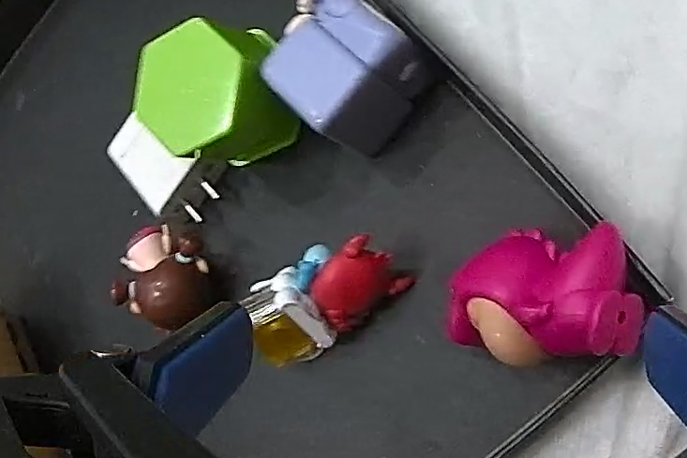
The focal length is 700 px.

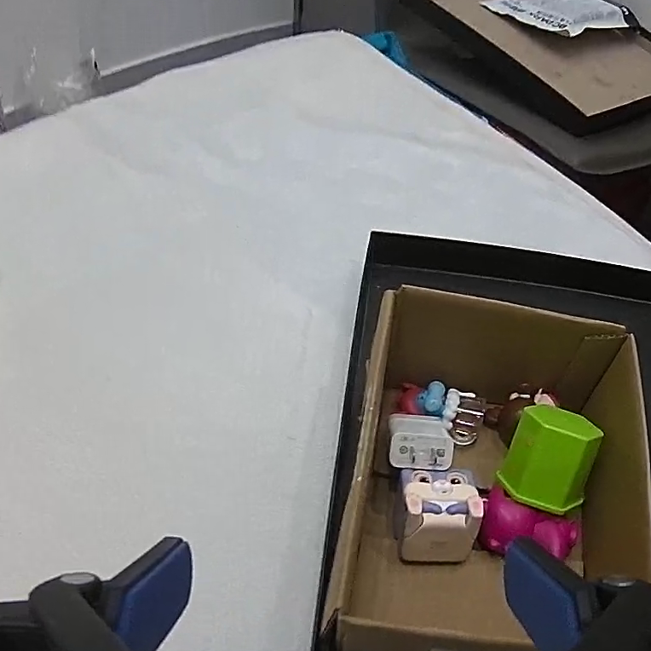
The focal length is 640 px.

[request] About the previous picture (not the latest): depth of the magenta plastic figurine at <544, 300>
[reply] Estimated at 7.1 inches.
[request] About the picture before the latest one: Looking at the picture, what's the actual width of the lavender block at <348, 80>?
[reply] Around 2.1 inches, I'd say.
